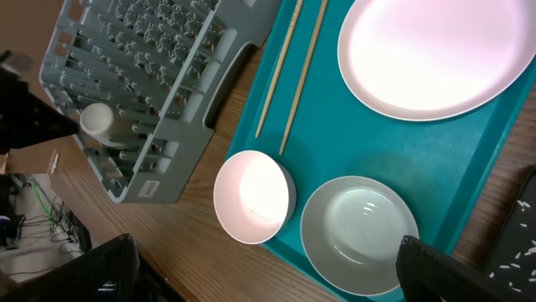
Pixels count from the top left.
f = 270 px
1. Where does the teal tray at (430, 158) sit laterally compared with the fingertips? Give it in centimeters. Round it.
right 18 centimeters
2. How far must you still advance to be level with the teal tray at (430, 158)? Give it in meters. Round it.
0.19 meters
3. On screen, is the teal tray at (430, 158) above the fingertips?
yes
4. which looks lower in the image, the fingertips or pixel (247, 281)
pixel (247, 281)
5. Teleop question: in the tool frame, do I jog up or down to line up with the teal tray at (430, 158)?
down
